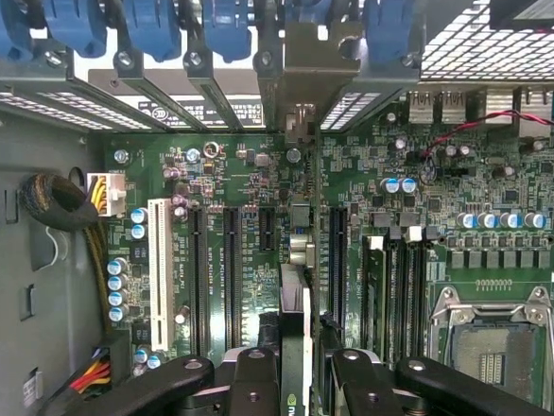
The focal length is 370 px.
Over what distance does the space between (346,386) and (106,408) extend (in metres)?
0.054

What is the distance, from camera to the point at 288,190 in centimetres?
21.8

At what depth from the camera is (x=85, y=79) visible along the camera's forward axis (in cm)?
11.6

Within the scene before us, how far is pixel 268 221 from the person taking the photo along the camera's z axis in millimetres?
212

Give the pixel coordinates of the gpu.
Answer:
(298, 355)

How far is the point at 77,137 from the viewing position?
20.1 cm

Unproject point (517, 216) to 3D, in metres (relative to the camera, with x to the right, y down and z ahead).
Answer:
(0.142, 0.005, 0.216)

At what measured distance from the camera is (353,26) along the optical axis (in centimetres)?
10.3

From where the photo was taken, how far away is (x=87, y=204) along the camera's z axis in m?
0.179

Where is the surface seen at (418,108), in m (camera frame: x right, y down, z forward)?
(0.076, -0.054, 0.199)

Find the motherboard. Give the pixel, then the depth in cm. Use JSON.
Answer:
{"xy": [234, 177], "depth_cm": 21.8}

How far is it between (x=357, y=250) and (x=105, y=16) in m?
0.170

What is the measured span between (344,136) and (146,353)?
171 mm

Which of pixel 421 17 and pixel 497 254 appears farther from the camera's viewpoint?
pixel 497 254

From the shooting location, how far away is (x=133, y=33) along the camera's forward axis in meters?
0.095

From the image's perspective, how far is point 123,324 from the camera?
0.721 feet

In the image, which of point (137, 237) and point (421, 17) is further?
point (137, 237)

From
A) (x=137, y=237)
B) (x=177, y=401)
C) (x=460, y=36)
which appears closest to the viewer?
(x=177, y=401)

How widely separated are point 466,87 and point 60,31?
177 millimetres
